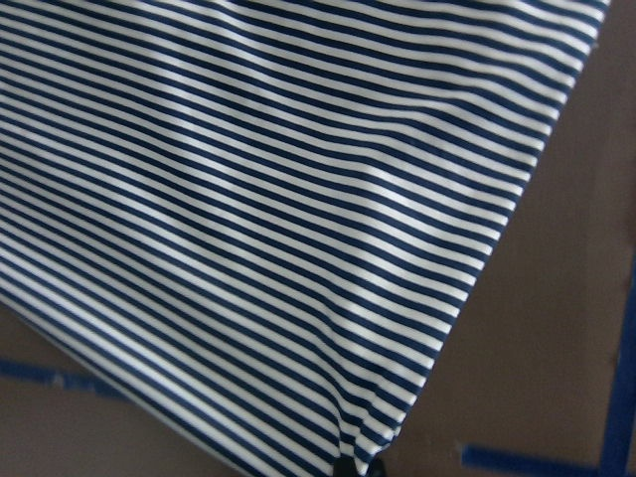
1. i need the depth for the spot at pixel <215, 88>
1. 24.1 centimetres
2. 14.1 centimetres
1.
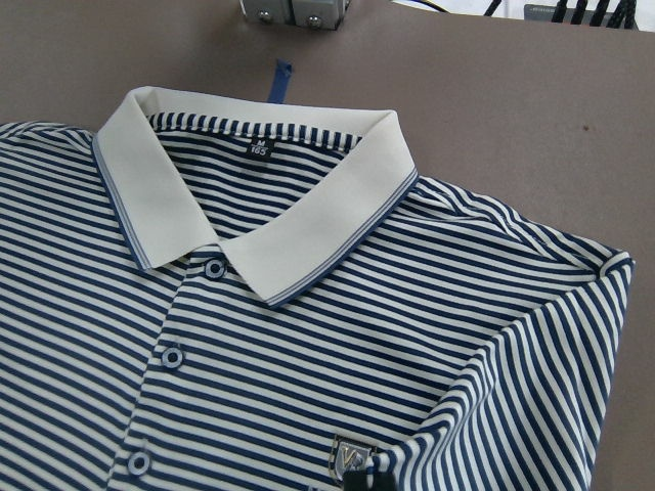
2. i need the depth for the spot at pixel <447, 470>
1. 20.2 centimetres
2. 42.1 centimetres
1.
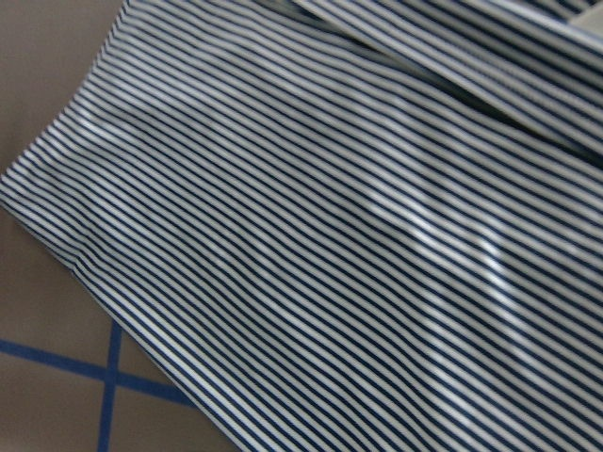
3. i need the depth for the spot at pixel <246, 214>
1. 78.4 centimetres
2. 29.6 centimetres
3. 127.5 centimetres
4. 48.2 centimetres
2.
